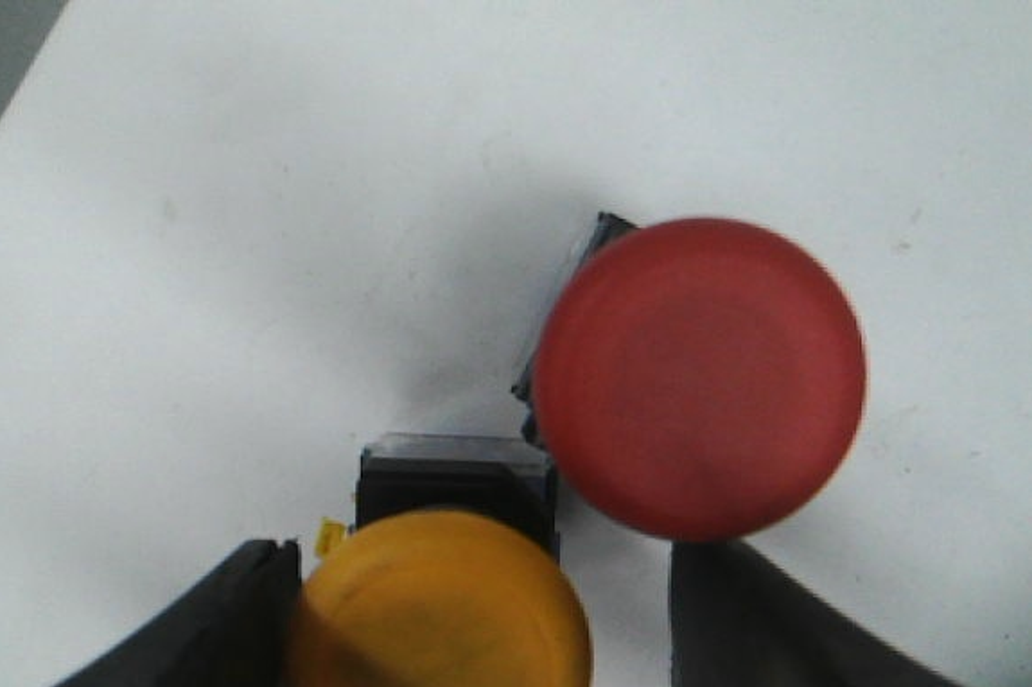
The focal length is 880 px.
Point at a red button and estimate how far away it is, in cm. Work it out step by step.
Location: (700, 363)
Edge pixels: (533, 379), (864, 379)
Apparent span = 864 - 533 = 331 px
Real span ≈ 3.9 cm
Distance from the camera = focal length × real span / apparent span = 880 × 3.9 / 331 = 10.4 cm
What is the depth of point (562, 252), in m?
0.173
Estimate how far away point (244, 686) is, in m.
0.099
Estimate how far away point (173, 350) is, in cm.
17.7
